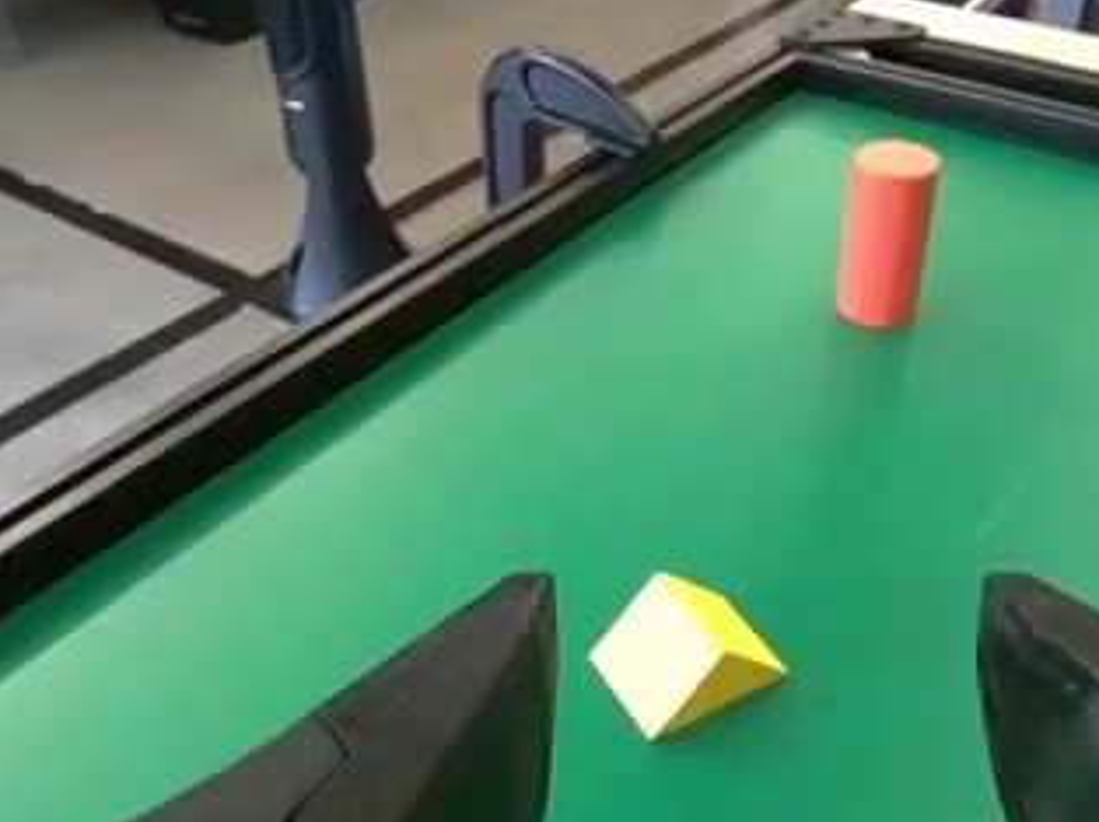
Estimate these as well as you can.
Input: Suppose the picture is spun 180°: on which side of the yellow wedge block at [680, 655] does the cylinder at [897, 166] land, left or right?
[A] left
[B] right
Output: A
Input: Keeping the cylinder at [897, 166] visible while masking the yellow wedge block at [680, 655], from which side of the image should a card slide in: left or right?
[A] right
[B] left
Output: B
Input: If a level laser beam moves downward across the image from its top, which of the yellow wedge block at [680, 655] or the cylinder at [897, 166] does it cross first?
[A] the yellow wedge block
[B] the cylinder
Output: B
